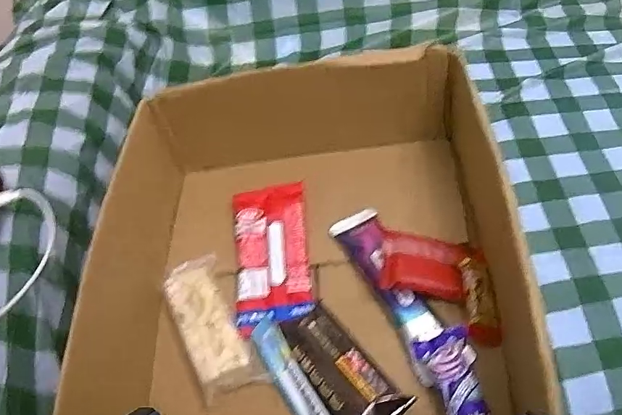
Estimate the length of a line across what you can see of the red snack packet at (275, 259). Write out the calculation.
Physical size ≈ 5.6 cm
Endpoints: (238, 263), (308, 256)
Size in the image = √((308 - 238)² + (263 - 256)²) = 70 px
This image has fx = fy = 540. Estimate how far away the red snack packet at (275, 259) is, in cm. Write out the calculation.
Distance from the camera = focal length · physical size / size in the image = 540 · 5.6 / 70 = 43.2 cm
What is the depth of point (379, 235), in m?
0.416
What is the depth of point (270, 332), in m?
0.379
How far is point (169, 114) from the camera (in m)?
0.453
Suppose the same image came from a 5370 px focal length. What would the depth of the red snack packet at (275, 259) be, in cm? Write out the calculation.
Distance from the camera = focal length · physical size / size in the image = 5370 · 5.6 / 70 = 429.6 cm
